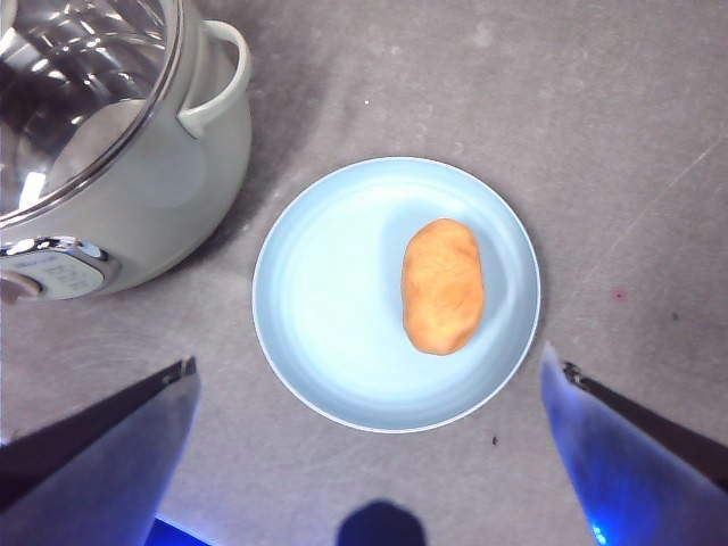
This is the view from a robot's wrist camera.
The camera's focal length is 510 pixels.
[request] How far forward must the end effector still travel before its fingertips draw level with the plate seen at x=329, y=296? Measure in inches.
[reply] Roughly 9.2in.
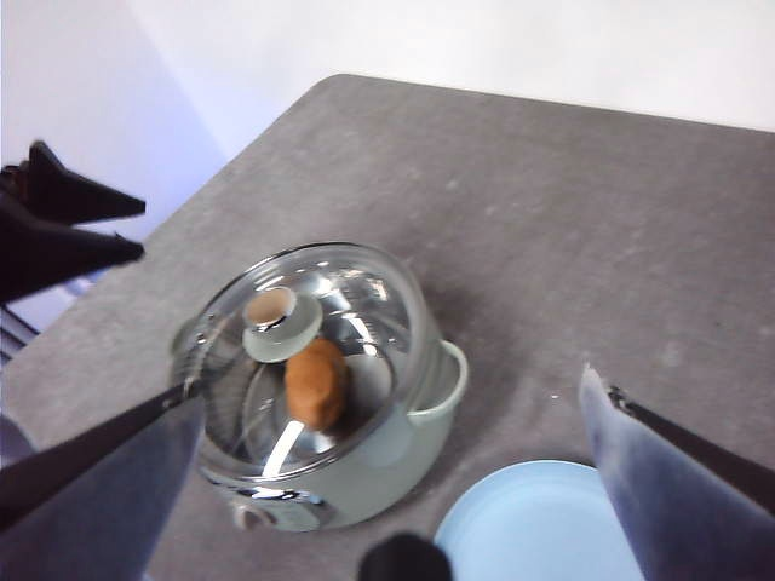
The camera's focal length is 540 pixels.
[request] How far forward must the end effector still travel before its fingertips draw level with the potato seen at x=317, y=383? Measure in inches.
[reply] Roughly 12.0in.
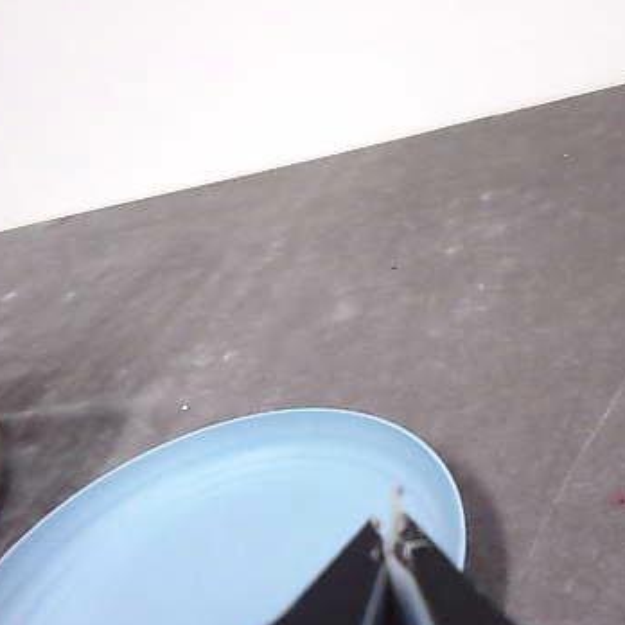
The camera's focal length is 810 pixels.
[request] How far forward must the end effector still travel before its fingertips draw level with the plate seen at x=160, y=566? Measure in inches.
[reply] Roughly 6.7in.
